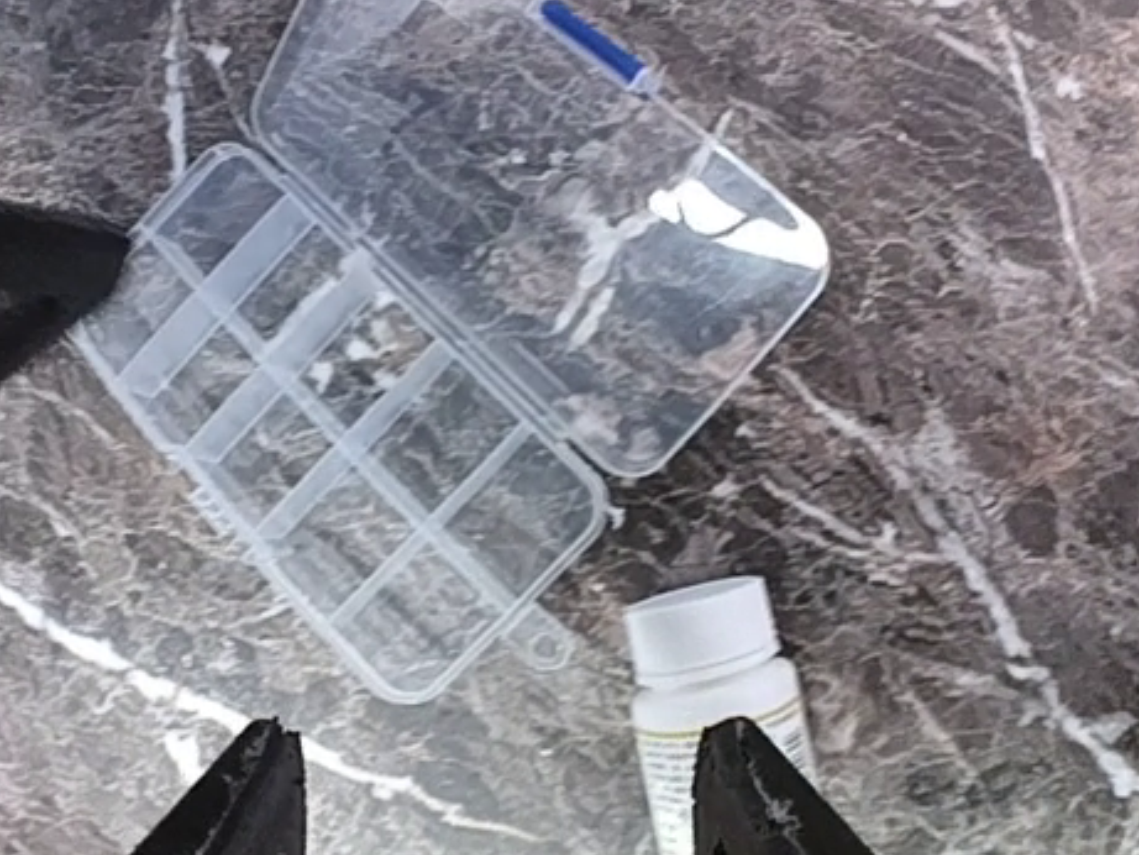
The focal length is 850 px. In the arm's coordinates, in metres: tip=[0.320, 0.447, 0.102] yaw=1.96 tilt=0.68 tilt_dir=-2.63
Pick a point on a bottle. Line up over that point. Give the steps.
Bottle: pixel (702, 641)
Where the gripper would land: (539, 658)
Offset right in the image ~ 0.032 m
Offset up in the image ~ 0.007 m
Image right, in the arm's axes = (cos(yaw), sin(yaw)) = (cos(1.96), sin(1.96)) = (-0.379, 0.925)
Image up, in the arm's axes = (-sin(yaw), cos(yaw)) = (-0.925, -0.379)
Move = offset right * image right + offset up * image up = 0.032 * (-0.379, 0.925) + 0.007 * (-0.925, -0.379) = (-0.019, 0.027) m
New position = tip + move = (0.320, 0.447) + (-0.019, 0.027) = (0.301, 0.474) m
Distance to move = sqrt((-0.019)**2 + 0.027**2) = 0.033 m
Lined up before the move (within 0.02 m)? 0.033 >= 0.02, so no
